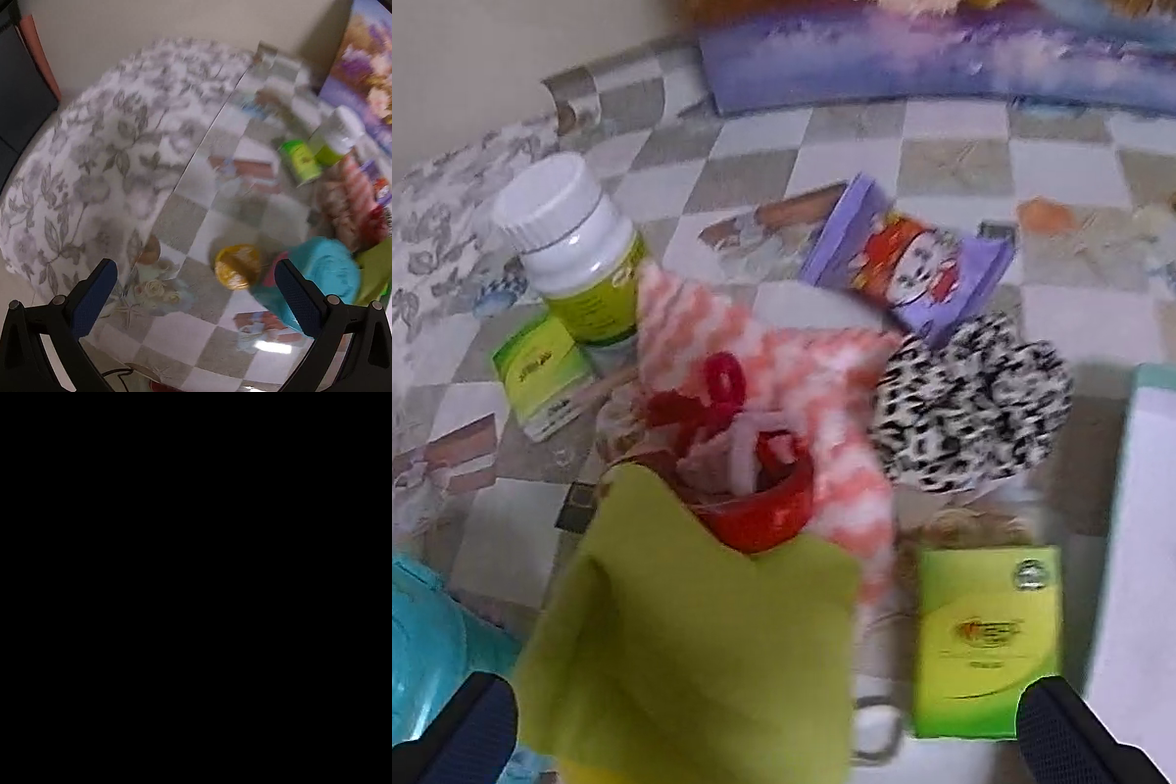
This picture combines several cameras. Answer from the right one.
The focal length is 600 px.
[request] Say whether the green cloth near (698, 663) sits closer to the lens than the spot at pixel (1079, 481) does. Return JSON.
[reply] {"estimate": true}
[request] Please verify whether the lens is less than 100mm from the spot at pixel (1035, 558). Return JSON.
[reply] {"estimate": false}
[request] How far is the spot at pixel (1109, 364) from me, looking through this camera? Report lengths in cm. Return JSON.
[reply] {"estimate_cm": 23.3}
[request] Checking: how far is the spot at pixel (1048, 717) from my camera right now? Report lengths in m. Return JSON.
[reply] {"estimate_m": 0.083}
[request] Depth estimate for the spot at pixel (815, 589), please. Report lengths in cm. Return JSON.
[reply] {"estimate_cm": 17.8}
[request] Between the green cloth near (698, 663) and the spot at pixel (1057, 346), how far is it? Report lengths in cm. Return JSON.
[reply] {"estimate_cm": 19.9}
